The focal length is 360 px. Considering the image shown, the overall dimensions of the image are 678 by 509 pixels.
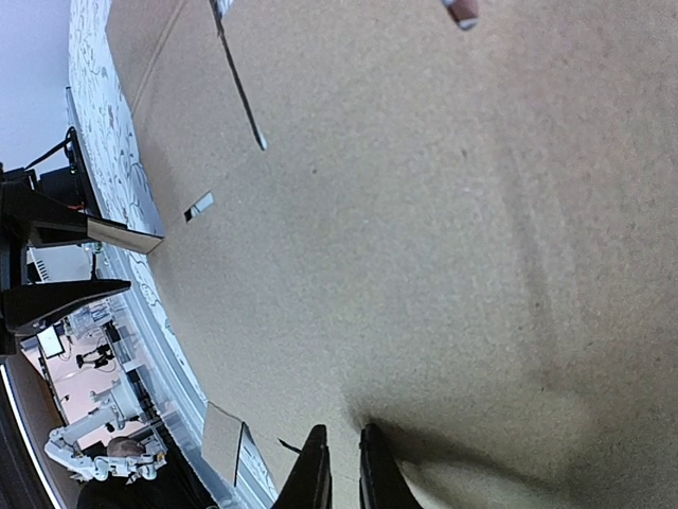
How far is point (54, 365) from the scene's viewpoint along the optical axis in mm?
2678

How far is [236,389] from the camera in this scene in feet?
0.533

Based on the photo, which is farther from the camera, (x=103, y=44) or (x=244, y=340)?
(x=103, y=44)

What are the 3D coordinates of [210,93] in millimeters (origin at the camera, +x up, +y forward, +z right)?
(48, 96, -39)

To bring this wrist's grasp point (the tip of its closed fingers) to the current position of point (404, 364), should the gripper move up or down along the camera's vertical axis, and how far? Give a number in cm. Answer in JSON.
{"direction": "up", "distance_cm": 2.9}

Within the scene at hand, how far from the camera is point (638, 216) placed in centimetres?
3.6

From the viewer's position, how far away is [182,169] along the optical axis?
0.417 ft

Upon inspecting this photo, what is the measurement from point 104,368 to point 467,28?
4.125m

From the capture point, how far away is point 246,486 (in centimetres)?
26.4

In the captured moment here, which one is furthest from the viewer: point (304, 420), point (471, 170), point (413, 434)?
point (304, 420)

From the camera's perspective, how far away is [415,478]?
0.276 ft

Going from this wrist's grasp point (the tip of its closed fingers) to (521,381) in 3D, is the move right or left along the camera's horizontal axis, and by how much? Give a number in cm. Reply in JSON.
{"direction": "right", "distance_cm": 3.0}

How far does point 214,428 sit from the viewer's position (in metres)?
0.226

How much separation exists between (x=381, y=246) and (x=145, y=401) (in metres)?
1.042

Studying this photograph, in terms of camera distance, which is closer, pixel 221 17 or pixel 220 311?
pixel 221 17

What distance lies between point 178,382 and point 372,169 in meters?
0.315

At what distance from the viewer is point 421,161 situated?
0.056 meters

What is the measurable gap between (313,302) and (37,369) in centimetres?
411.2

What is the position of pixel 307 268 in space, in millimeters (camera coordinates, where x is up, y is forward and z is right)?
(-4, 87, -8)

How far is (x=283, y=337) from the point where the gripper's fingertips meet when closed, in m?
0.036

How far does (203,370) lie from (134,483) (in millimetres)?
1071

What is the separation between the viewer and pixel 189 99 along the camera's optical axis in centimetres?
10.7

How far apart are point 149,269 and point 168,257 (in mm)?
65

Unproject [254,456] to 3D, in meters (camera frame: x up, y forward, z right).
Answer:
(-0.125, 0.195, -0.053)

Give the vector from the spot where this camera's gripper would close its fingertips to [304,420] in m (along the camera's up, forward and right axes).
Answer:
(-0.006, 0.025, -0.014)

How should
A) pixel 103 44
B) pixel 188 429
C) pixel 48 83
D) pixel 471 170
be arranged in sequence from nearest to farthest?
pixel 471 170, pixel 103 44, pixel 188 429, pixel 48 83

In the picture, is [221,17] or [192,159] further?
[192,159]
